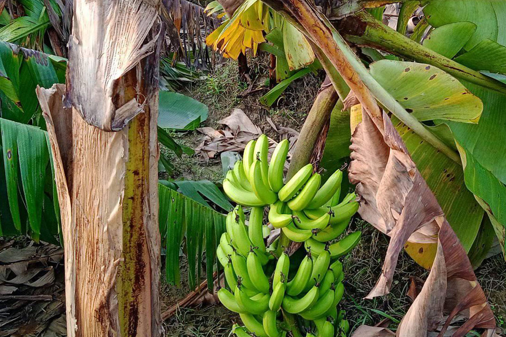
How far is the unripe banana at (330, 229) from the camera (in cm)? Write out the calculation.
Opposite edges: (317, 241), (350, 218)
Real size ≈ 9.8 cm
Size in the image = √((350 - 317)² + (241 - 218)²) = 40 px
Focal length ≈ 560 px
Distance = focal length × real size / size in the image = 560 × 9.8 / 40 = 137.2 cm
